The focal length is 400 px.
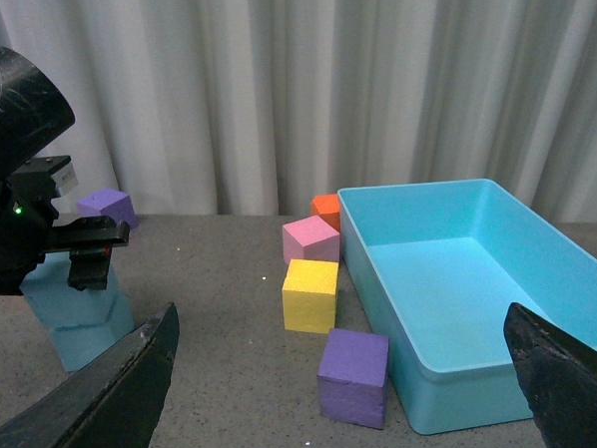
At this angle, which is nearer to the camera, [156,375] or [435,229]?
[156,375]

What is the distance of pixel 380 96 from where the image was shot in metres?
0.652

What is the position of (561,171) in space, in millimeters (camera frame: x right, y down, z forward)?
(464, -93, 692)

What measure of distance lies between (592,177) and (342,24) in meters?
0.478

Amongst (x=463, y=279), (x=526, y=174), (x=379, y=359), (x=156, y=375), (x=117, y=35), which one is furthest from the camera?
(x=526, y=174)

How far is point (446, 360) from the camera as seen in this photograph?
42.6cm

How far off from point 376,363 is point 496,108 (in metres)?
0.476

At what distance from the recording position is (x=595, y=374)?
0.072 metres

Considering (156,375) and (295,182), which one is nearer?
(156,375)

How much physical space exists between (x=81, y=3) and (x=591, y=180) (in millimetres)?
841

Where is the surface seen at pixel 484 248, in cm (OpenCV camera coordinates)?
(28.7, 3.9, 60.8)

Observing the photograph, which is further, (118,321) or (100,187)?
(100,187)

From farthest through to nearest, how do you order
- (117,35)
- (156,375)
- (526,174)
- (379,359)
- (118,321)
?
(526,174) > (117,35) > (118,321) > (379,359) > (156,375)

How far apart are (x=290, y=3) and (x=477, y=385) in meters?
0.549

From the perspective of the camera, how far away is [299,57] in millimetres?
620

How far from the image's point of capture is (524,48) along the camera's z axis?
0.604 metres

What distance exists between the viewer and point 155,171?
68.4 cm

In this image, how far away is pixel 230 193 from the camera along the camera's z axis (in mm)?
733

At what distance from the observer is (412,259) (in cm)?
58.9

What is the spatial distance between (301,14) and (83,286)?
48.0 cm

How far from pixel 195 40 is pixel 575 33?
21.72 inches

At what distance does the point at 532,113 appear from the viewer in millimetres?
641

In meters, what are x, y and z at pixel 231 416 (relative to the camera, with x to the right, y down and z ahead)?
(-0.064, 0.184, 0.377)
